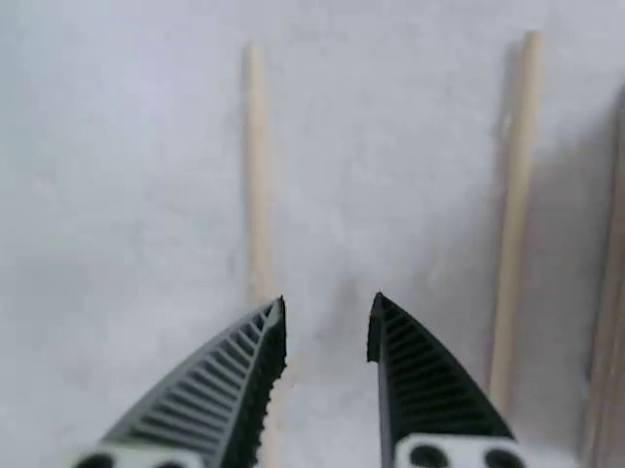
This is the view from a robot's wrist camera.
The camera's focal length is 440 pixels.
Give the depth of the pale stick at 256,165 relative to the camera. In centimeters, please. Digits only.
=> 13.2
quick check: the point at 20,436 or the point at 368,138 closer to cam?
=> point at 368,138
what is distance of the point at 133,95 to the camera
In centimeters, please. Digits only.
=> 12.9
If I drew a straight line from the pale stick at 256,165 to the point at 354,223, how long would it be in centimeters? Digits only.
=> 3.5
